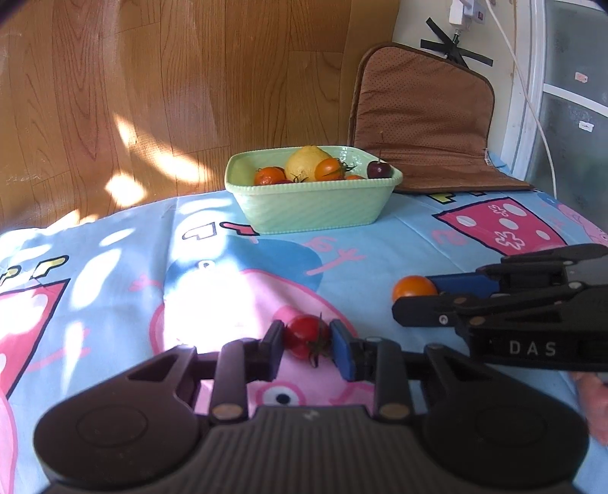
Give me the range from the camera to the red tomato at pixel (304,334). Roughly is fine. Approx. 0.14 m
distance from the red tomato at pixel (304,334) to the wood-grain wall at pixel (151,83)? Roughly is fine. Approx. 0.37 m
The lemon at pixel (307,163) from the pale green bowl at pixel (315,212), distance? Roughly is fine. Approx. 0.08 m
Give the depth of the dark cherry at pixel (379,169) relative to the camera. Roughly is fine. Approx. 0.27 m
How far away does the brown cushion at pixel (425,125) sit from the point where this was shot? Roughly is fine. Approx. 0.45 m
